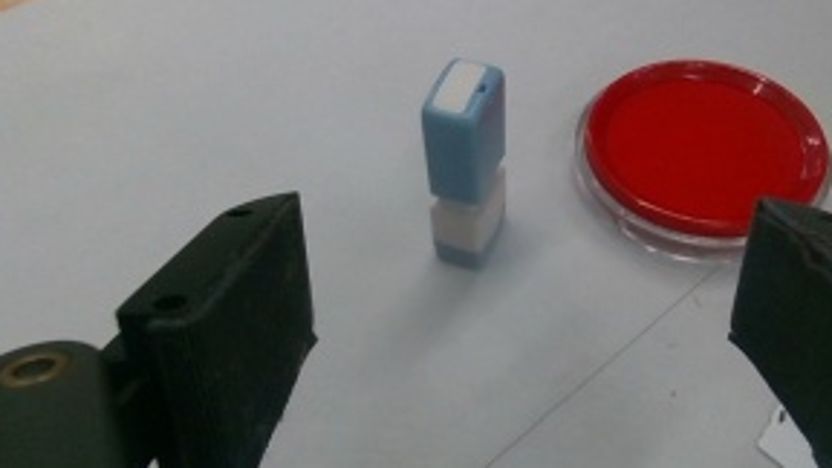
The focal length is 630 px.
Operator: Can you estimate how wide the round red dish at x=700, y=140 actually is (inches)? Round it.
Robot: It's about 3 inches across.
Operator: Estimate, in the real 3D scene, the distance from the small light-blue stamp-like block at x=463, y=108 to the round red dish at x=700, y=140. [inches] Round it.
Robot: 4 inches
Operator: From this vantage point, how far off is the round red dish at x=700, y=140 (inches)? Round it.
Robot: 8 inches from the camera.
